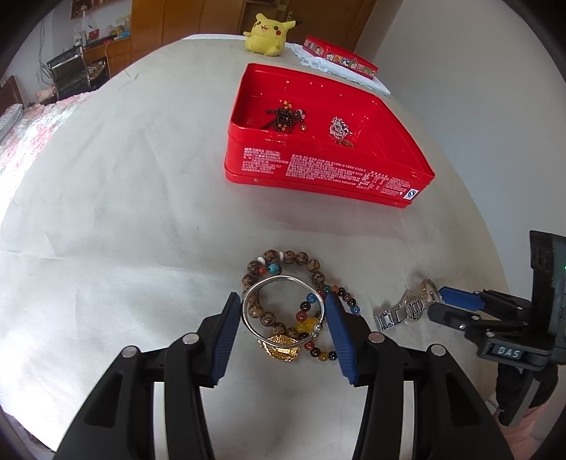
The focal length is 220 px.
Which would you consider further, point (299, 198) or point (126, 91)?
point (126, 91)

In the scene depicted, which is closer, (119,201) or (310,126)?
(119,201)

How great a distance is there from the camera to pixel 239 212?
0.653 ft

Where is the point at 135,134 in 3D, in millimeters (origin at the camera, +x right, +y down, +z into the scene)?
(-202, -145, 219)

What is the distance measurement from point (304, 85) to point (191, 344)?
402 mm

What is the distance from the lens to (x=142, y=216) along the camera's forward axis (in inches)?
6.73

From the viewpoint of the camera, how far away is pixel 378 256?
0.216 m

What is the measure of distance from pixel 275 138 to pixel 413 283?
20.9 centimetres

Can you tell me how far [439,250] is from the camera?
0.253 meters

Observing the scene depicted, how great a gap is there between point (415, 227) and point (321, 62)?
62.8cm

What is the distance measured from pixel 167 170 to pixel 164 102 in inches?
7.18

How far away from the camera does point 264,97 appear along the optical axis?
1.076 ft

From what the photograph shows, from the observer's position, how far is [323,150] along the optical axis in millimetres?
185

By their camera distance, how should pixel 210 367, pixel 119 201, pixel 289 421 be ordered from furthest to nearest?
1. pixel 119 201
2. pixel 289 421
3. pixel 210 367

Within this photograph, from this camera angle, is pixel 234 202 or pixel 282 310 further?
pixel 234 202

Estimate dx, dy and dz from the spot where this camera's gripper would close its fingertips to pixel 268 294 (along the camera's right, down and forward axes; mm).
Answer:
(-11, 7, 38)

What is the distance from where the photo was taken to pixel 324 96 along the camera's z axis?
0.331 meters

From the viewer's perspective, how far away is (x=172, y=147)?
220mm

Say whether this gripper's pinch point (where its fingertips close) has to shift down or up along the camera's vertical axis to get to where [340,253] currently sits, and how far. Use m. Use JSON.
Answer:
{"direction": "up", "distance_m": 0.023}

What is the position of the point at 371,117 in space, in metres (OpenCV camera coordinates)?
(0.173, -0.240, 0.347)

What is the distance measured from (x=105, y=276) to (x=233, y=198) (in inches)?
5.59

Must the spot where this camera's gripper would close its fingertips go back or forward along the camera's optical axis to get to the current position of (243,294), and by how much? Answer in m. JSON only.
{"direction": "forward", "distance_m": 0.026}

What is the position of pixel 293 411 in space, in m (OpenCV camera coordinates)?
(0.007, 0.127, 0.125)

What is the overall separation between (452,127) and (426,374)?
4.690 ft

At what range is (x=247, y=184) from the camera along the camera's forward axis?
0.218m

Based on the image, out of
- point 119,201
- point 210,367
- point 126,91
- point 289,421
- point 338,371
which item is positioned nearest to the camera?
point 210,367

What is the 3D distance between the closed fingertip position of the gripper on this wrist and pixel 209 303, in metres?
0.061
